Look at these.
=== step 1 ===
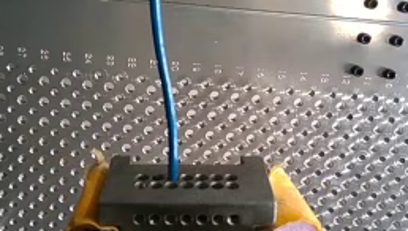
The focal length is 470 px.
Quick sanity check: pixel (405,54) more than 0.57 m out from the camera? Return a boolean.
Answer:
false
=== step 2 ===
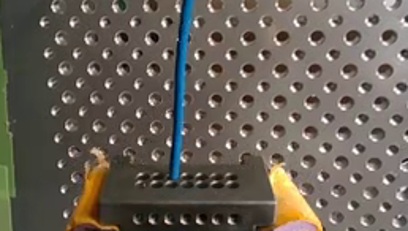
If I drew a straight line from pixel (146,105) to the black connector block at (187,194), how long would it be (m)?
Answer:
My estimate is 0.204 m.
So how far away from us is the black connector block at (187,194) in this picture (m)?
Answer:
0.115 m from the camera.
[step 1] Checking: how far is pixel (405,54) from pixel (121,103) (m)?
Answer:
It comes to 0.266 m.
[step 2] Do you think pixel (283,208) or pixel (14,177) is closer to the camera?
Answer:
Should be pixel (283,208).
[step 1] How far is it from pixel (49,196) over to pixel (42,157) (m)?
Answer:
0.043 m or so.
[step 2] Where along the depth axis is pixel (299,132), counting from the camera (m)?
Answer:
Approximately 0.309 m.
